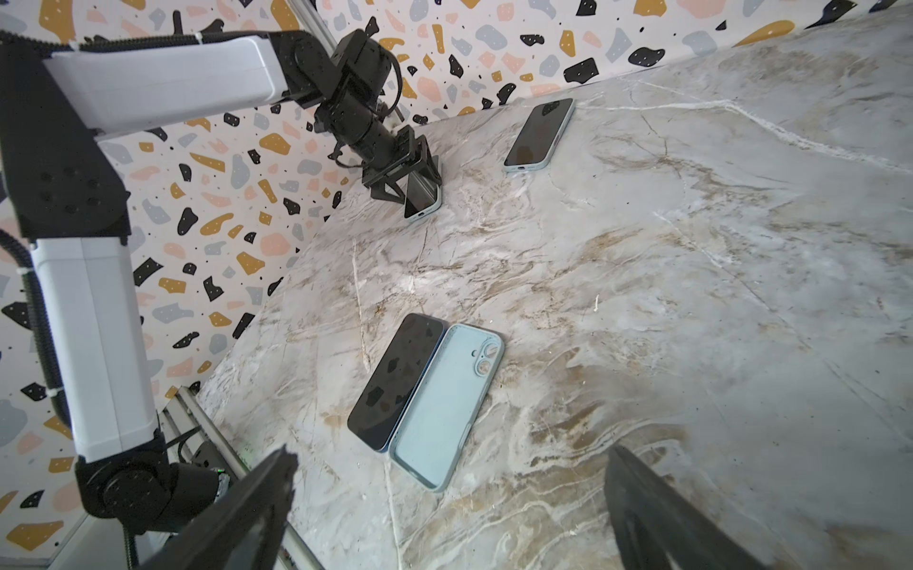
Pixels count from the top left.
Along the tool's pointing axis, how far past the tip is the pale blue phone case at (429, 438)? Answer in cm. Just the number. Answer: 15.4
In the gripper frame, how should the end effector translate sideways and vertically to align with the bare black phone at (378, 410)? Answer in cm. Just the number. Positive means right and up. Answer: -7.6, -19.3
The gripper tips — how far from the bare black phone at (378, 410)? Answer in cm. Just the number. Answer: 28.7
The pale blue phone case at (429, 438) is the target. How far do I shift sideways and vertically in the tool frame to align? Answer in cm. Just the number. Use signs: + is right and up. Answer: -1.7, -18.2
